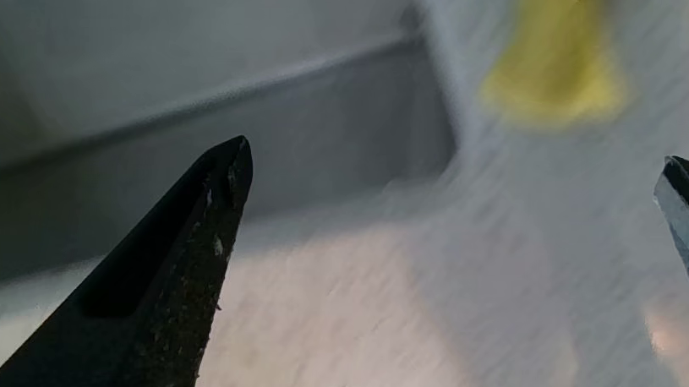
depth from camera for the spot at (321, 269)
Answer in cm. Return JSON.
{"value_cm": 15.9}

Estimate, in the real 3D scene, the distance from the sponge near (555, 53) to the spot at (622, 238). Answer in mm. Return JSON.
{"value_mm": 61}

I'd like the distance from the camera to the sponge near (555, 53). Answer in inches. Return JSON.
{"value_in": 4.1}

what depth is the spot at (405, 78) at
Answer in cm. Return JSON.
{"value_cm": 32.5}

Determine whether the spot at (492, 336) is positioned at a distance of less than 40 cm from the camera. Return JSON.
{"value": true}

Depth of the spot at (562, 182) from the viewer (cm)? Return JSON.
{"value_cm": 13.4}

